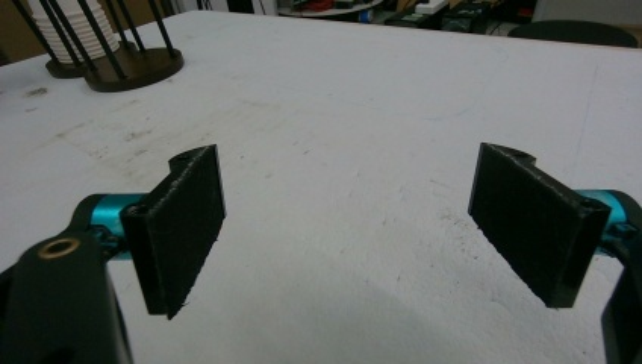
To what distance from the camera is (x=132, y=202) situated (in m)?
0.076

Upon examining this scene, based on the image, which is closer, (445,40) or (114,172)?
(114,172)

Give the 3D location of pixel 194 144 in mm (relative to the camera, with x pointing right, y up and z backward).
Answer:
(-93, 27, -242)

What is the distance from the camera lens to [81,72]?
39.1cm

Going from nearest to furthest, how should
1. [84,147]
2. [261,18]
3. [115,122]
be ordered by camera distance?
[84,147] < [115,122] < [261,18]

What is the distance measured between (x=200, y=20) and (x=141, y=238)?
59.9 cm

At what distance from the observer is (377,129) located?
0.773 ft

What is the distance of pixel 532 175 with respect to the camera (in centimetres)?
8.2

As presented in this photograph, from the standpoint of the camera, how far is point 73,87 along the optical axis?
37.1 cm

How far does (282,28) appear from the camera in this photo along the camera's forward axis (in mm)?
473

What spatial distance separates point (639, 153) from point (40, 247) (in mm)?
271

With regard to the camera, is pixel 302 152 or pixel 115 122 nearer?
pixel 302 152

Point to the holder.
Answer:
(121, 64)

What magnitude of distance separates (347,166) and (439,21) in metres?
1.574

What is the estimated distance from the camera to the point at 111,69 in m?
0.373

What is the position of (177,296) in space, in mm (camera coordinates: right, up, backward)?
(-33, -27, -76)

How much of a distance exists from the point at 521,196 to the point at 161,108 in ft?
0.992

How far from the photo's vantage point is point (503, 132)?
0.218 metres
